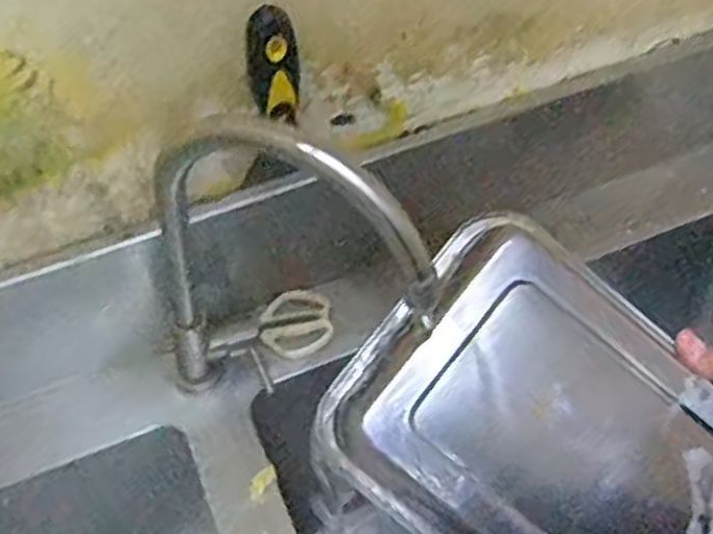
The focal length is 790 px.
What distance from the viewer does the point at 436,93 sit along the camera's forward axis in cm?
62.1

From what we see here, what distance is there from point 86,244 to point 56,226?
2.4cm

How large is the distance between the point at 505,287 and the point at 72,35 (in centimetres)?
28.8

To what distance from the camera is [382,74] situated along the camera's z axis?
59.2 centimetres

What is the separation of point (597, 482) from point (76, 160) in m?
0.39

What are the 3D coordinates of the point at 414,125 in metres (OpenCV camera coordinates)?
(0.047, -0.107, 0.631)

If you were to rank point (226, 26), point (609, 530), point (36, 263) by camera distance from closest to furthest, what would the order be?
point (609, 530)
point (226, 26)
point (36, 263)

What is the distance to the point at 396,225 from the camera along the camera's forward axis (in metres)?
0.42

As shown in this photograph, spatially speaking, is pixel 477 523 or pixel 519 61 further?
pixel 519 61

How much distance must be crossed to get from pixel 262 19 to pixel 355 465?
0.913 ft

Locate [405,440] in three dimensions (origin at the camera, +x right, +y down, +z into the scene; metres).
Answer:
(0.030, 0.105, 0.469)

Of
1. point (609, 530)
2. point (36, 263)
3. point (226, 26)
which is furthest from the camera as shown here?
point (36, 263)

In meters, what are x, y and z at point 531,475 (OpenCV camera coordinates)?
(0.107, 0.127, 0.467)

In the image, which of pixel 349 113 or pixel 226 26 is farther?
pixel 349 113

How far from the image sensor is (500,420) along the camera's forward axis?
47.3cm

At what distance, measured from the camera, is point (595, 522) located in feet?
1.50

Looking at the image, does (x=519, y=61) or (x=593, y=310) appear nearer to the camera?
(x=593, y=310)

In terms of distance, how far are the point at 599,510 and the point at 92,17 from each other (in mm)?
409

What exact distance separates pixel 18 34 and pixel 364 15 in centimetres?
21.4

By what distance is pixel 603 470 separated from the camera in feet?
1.53

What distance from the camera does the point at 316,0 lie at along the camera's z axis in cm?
53.1

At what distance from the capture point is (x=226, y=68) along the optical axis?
0.53 meters

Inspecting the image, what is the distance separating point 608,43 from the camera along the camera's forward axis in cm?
64.0
